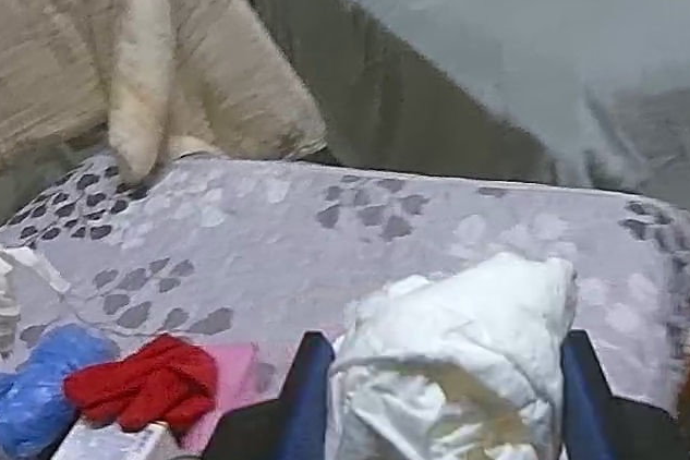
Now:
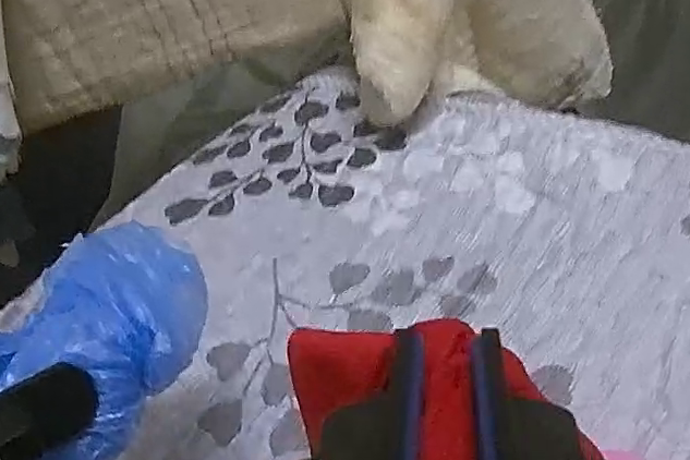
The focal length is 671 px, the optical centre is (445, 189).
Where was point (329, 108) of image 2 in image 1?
[100, 177]
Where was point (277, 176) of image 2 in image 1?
[64, 225]
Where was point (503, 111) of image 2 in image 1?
[213, 163]
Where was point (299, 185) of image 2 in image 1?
[77, 229]
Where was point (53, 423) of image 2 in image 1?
moved
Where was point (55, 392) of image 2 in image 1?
moved
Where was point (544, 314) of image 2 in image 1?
[220, 282]
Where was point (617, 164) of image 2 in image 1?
[280, 185]
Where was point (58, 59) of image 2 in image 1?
out of view
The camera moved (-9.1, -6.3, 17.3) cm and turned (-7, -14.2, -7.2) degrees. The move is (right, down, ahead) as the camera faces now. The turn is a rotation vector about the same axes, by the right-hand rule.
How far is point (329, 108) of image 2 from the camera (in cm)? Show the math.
In image 1: (100, 177)
Lens distortion: too large to triangulate
Depth: about 48.1 cm
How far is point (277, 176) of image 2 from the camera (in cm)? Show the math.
In image 1: (64, 225)
Lens distortion: too large to triangulate
Depth: about 42.5 cm
